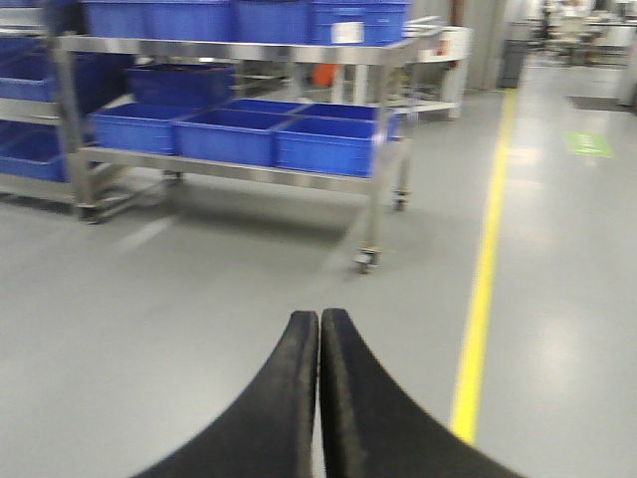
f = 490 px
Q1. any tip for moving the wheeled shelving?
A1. Check casters, push slowly

Q2. depth of the rack located at x=238, y=168
A2. 2.13 meters.

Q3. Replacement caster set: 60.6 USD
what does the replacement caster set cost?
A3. The replacement caster set costs 60.6 USD.

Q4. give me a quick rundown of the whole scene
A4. It's an indoor industrial-looking space with a smooth grey floor and a yellow line running into the distance. Metal shelving holding blue bins stands on the left, and dark gripper fingers poke in from the bottom.

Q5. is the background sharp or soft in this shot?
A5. The background is soft and a bit blurry, especially toward the far end.

